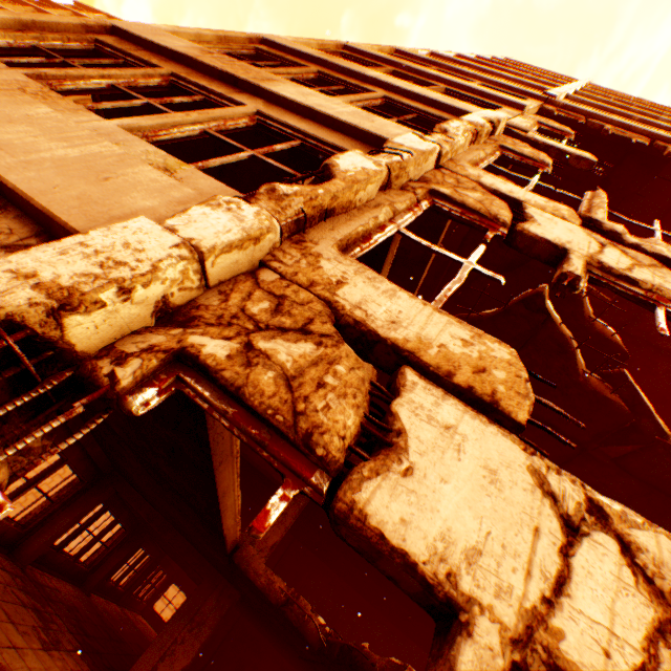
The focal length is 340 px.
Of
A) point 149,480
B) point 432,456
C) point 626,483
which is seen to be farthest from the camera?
point 626,483

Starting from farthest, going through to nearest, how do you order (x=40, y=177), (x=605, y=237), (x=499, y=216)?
(x=605, y=237)
(x=499, y=216)
(x=40, y=177)

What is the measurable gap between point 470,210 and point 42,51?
5.21m

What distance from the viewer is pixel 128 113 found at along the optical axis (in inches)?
212

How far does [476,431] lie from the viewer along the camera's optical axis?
133 cm

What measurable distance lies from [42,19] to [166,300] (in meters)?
5.43

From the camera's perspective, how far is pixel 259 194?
1973 mm

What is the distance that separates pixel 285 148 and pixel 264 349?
270 centimetres

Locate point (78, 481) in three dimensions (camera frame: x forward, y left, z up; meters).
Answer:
(9.45, 7.25, -4.12)

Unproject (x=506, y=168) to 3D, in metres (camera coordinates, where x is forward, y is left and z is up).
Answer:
(6.09, -3.11, 3.04)

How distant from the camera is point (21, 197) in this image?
63.8 inches

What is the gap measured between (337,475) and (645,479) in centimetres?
953

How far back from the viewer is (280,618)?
271 inches

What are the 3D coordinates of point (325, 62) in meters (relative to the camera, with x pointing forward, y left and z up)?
(6.21, 0.18, 5.06)

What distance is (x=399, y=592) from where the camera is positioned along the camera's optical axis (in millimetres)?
10625

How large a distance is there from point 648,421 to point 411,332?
8.41 metres

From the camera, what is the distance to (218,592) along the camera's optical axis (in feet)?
27.5

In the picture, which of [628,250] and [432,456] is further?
[628,250]

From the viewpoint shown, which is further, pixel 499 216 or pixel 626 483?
pixel 626 483

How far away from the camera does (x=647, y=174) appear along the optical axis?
9094 mm

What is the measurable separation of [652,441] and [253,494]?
13.2m

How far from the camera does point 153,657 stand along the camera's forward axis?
7426 mm
